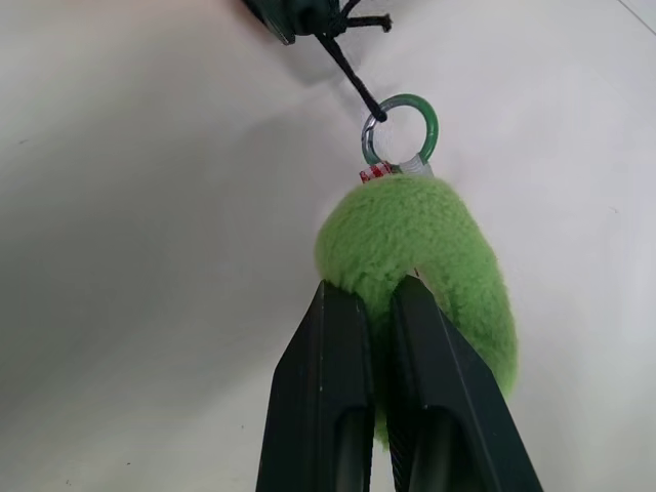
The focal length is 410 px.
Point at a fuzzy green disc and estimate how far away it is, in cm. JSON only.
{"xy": [428, 258], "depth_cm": 8.8}
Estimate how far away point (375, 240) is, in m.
0.083
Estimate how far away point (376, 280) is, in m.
0.080
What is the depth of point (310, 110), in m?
0.158
